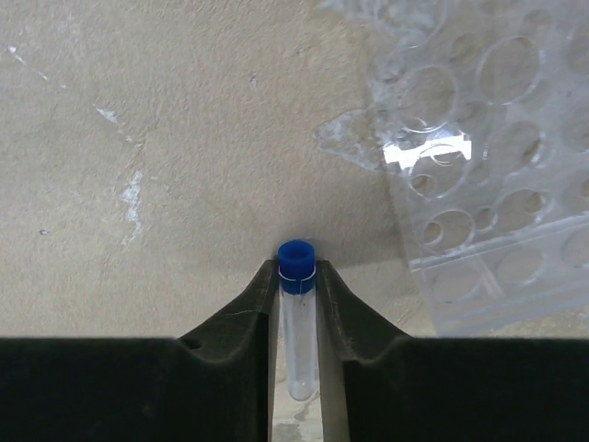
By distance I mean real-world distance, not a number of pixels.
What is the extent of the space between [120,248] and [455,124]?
4.88 inches

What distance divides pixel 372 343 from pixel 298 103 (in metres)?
0.077

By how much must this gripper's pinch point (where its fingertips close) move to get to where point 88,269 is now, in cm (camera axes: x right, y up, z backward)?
(-7.9, -0.1, -0.2)

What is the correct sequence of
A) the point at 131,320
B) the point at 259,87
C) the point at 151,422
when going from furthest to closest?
the point at 131,320
the point at 259,87
the point at 151,422

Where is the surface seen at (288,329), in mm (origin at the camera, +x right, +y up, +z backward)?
(-2, -45, -165)

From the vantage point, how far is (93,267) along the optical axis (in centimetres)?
15.1

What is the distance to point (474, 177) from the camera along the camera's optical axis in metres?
0.136

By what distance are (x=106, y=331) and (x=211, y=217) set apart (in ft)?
0.244

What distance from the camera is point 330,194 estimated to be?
0.454 ft

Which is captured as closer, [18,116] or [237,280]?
[18,116]

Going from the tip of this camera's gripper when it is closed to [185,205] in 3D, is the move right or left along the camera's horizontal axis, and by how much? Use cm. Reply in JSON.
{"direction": "left", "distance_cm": 3.9}

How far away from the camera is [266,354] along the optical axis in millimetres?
90

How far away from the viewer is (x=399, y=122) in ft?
0.413

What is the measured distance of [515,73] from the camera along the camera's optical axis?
0.390ft

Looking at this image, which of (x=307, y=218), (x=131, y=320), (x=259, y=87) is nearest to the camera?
(x=259, y=87)

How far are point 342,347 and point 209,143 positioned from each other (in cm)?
8.3

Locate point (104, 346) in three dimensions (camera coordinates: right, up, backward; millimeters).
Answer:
(-16, -11, -35)

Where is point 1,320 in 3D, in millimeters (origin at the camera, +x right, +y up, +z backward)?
(-120, -41, -164)

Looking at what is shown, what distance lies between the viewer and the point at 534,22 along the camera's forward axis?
11.2cm

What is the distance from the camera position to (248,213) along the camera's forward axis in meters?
0.141

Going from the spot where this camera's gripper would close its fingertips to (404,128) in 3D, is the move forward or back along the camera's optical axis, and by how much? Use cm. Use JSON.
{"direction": "back", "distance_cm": 2.3}

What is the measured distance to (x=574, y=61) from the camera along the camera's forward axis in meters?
0.118

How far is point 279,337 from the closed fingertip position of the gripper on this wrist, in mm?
41

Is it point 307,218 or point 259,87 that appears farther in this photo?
point 307,218

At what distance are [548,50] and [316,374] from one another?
154 millimetres

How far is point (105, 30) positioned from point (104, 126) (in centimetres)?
2.8

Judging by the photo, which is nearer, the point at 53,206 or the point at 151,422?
the point at 151,422
